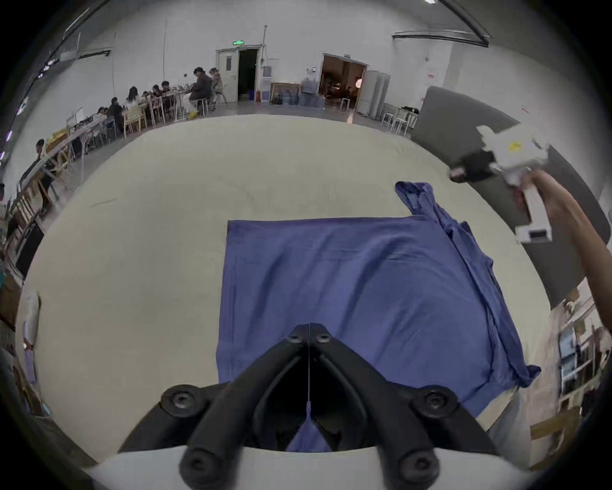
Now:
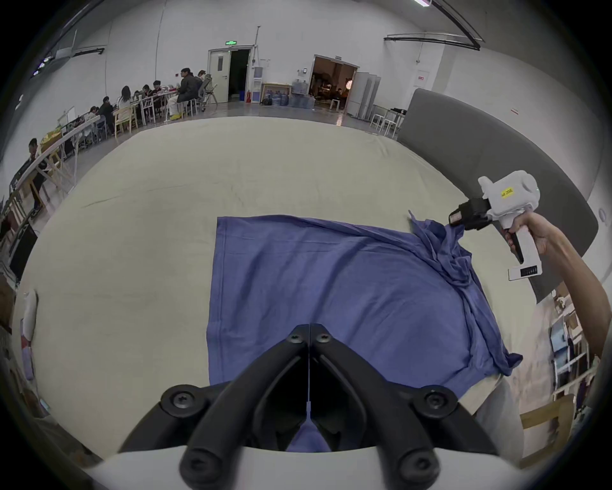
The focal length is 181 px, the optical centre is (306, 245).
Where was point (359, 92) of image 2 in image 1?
[369, 90]
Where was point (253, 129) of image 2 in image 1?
[264, 127]
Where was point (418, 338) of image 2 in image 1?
[443, 354]
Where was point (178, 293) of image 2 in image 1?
[185, 306]
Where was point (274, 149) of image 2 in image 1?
[287, 147]
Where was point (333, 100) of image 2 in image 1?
[343, 98]
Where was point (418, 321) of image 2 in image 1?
[444, 335]
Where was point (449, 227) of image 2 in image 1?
moved
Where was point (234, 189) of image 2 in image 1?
[246, 189]
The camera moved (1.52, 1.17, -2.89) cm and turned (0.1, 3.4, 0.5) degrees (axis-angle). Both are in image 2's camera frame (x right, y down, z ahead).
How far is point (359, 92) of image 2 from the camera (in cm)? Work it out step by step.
In image 1: (369, 90)
Lens distortion: too large to triangulate
Estimated depth ≈ 463.2 cm
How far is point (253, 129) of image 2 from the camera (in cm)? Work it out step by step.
In image 1: (264, 127)
Lens distortion: too large to triangulate
Estimated depth ≈ 70.6 cm
